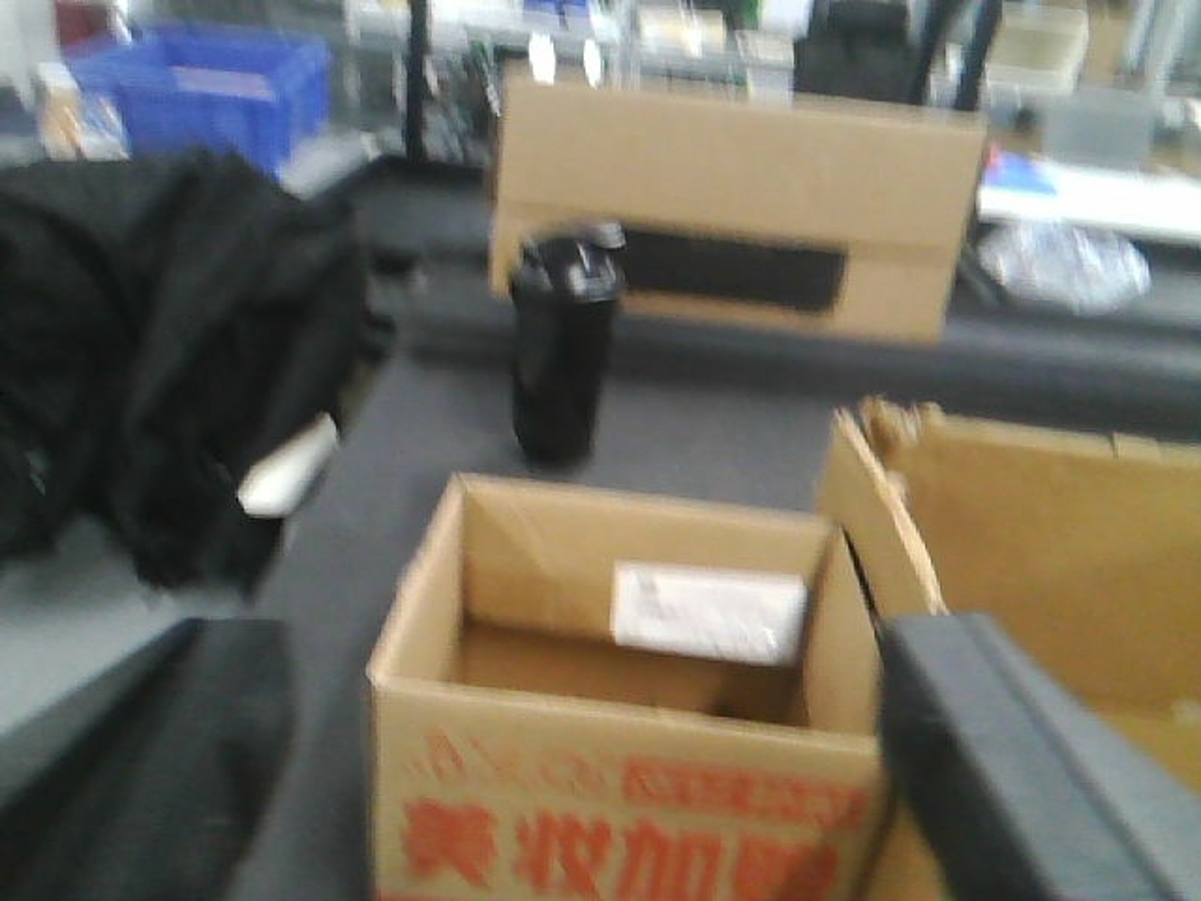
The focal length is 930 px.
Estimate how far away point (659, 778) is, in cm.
34.7
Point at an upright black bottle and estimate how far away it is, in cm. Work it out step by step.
Pixel: (565, 346)
Opposite edges: (515, 344), (610, 344)
Size in pixels = 610 - 515 = 95 px
True size: about 7.0 cm
Distance = focal length * true size / size in pixels = 930 * 7.0 / 95 = 68.5 cm
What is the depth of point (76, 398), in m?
0.991
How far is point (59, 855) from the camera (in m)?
0.071
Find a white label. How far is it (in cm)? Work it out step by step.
Pixel: (710, 609)
Opposite edges: (610, 606), (803, 622)
Size in pixels = sqrt((803 - 610)^2 + (622 - 606)^2) = 194 px
True size: about 10.2 cm
Distance = focal length * true size / size in pixels = 930 * 10.2 / 194 = 48.9 cm
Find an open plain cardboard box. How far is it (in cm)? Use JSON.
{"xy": [1070, 547], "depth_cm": 51.5}
